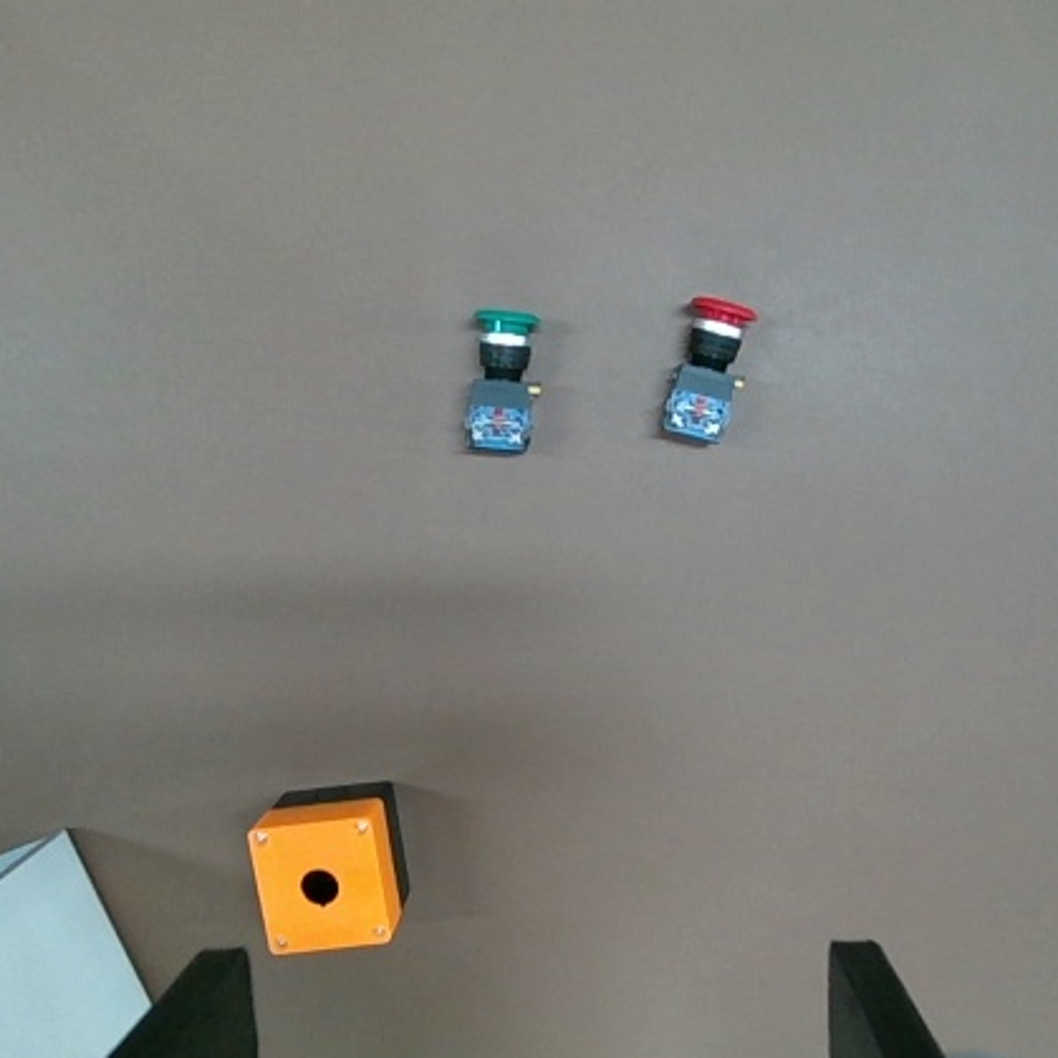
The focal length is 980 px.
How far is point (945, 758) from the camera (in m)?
0.621
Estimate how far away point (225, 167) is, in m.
0.556
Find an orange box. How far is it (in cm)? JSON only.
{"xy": [329, 852], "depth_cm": 56.7}
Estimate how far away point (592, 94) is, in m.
0.549
